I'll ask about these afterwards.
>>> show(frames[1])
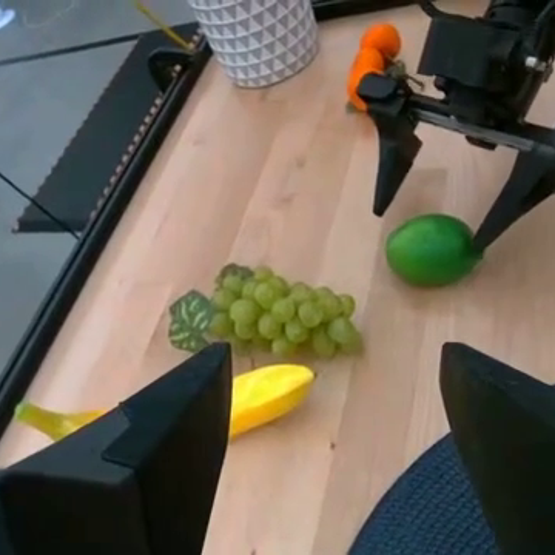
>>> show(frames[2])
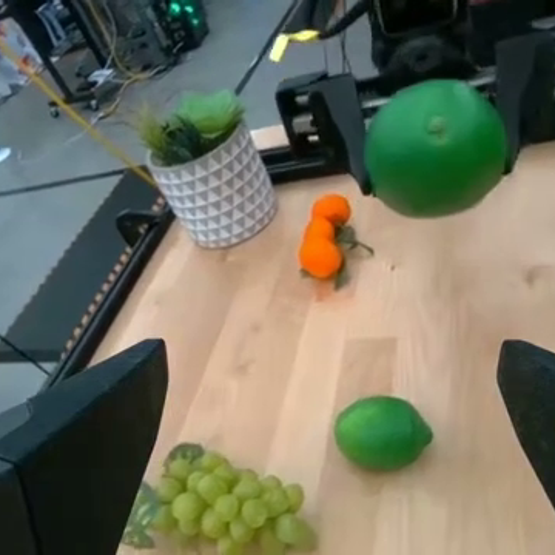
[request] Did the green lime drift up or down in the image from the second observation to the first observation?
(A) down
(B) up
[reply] B
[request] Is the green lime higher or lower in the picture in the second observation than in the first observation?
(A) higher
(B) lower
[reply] B
